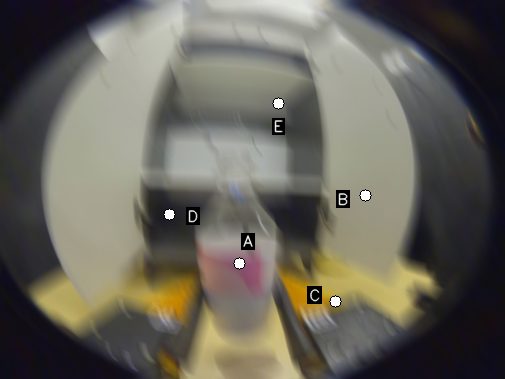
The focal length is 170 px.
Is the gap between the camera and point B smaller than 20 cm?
no

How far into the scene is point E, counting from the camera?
64.7 cm

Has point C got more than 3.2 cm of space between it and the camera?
yes

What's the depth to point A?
9.2 cm

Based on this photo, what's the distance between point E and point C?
76.7 cm

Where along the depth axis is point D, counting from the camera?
56.2 cm

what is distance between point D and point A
56.0 cm

